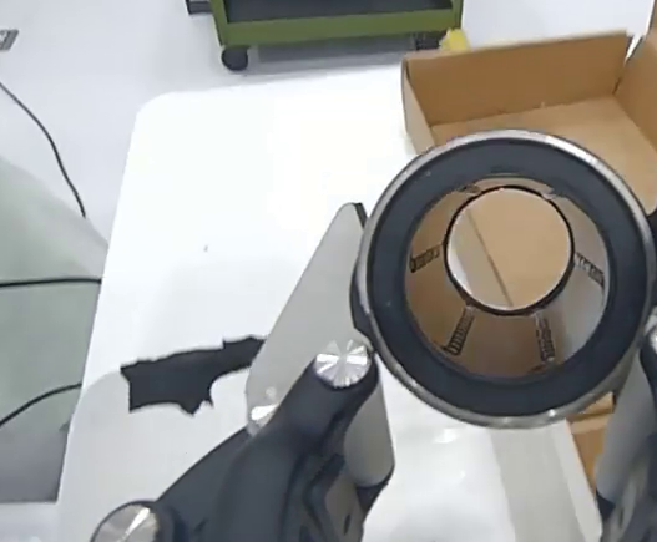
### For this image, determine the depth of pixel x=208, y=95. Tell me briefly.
Maybe 57.5cm.

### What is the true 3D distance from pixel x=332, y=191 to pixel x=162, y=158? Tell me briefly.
Close to 14.6cm.

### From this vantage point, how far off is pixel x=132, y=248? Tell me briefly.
It's 46.7cm away.

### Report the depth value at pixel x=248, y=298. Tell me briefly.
42.5cm, roughly.

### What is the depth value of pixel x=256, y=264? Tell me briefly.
It's about 44.2cm away.

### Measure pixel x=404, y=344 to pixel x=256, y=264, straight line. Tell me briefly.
It's about 34.0cm.

